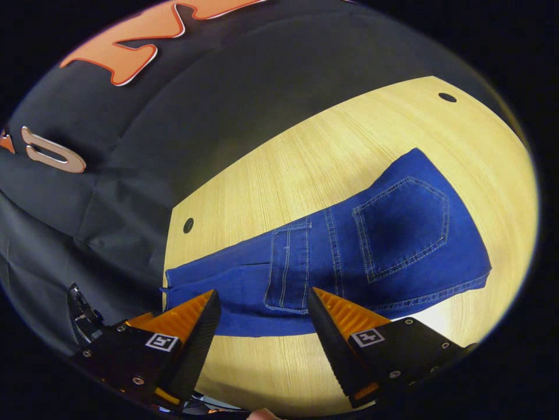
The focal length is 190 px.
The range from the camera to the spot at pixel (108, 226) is 52 centimeters.
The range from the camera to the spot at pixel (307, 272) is 24 centimeters.
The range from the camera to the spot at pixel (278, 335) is 21 centimeters.
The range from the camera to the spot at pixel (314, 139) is 42 centimeters.
